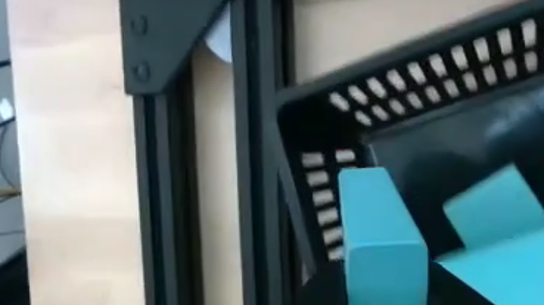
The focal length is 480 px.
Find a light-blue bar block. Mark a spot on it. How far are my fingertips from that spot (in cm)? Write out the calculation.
Where the fingertips would meet: at (373, 286), depth ≈ 11.0 cm
Light-blue bar block: at (379, 279), depth ≈ 8.7 cm
Forward = object depth - fingertip depth = 8.7 - 11.0 = -2.3 cm
Right of the fingertips ≈ -0.1 cm
Down from the fingertips ≈ -0.5 cm
Distance = sqrt(forward^2 + right^2 + down^2) = sqrt((-2.3)^2 + (-0.1)^2 + (-0.5)^2) = 2.4 cm
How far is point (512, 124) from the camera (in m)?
0.18
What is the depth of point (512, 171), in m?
0.17
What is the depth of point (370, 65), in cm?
15.0
